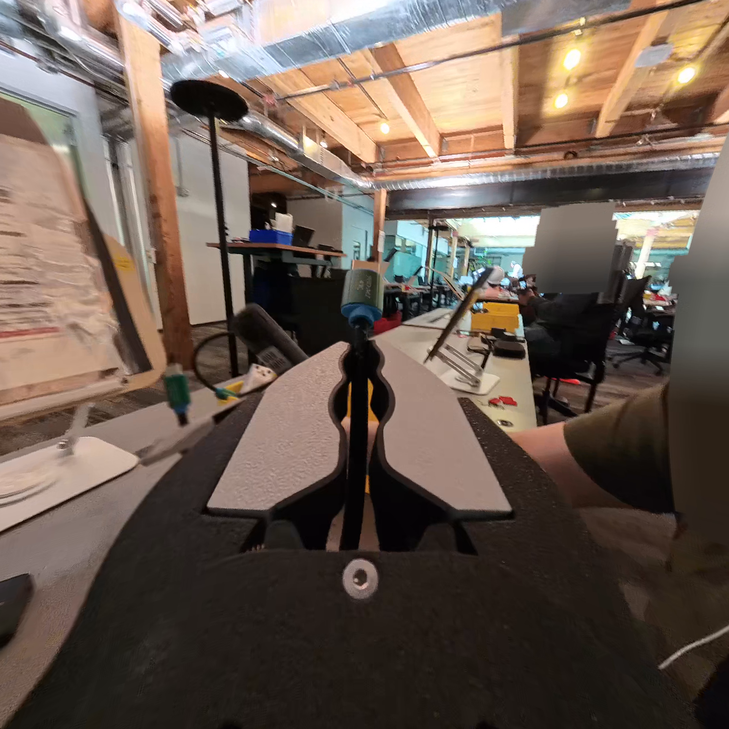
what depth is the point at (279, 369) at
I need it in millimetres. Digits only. 342
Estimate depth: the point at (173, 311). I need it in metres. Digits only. 2.836
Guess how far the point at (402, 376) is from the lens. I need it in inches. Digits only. 4.1
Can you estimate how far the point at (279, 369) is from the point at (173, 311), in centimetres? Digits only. 304.5
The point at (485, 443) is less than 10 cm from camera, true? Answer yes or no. Yes
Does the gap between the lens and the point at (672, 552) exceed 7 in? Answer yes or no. Yes
